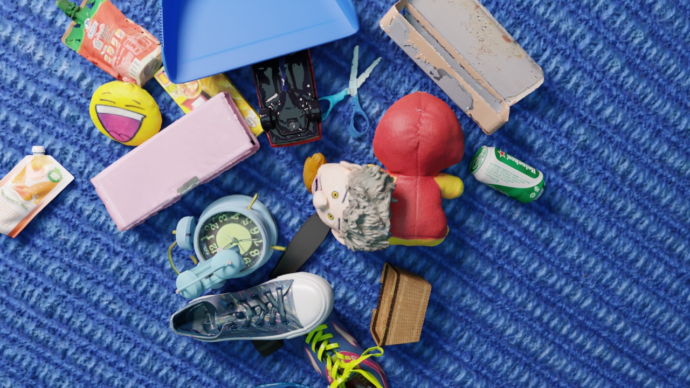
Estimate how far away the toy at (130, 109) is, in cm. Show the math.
Opposite edges: (89, 112), (160, 112)
Real size ≈ 9.7 cm
Size in pixels = 160 − 89 = 71 px
Focal length ≈ 490 px
Distance from the camera = focal length × real size / size in pixels = 490 × 9.7 / 71 = 66.9 cm
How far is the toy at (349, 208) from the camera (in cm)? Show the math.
Opposite edges: (348, 162), (348, 249)
Real size ≈ 11.5 cm
Size in pixels = 249 − 162 = 87 px
Distance from the camera = focal length × real size / size in pixels = 490 × 11.5 / 87 = 64.8 cm
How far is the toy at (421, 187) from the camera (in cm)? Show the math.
Opposite edges: (418, 91), (418, 246)
Real size ≈ 21.3 cm
Size in pixels = 246 − 91 = 155 px
Distance from the camera = focal length × real size / size in pixels = 490 × 21.3 / 155 = 67.3 cm
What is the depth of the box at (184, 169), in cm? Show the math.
Opposite edges: (104, 205), (243, 119)
Real size ≈ 22.4 cm
Size in pixels = √((243 − 104)² + (205 − 119)²) = 163 px
Distance from the camera = focal length × real size / size in pixels = 490 × 22.4 / 163 = 67.3 cm
